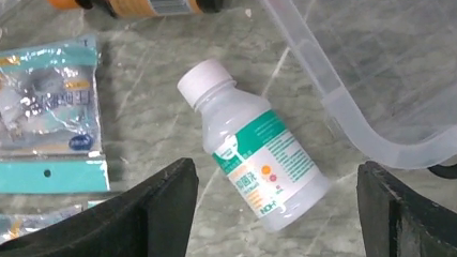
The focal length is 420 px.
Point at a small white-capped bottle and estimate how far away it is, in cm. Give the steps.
Position in the image: (276, 177)
Edge pixels: (192, 68), (303, 212)
Apparent size = sqrt((303 - 192)**2 + (212 - 68)**2) = 182 px
Actual size ~ 9.9 cm
Distance from the camera = focal length * actual size / apparent size = 420 * 9.9 / 182 = 22.8 cm
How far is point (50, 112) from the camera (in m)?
0.253
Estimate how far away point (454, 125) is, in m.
0.145
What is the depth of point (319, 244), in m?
0.262
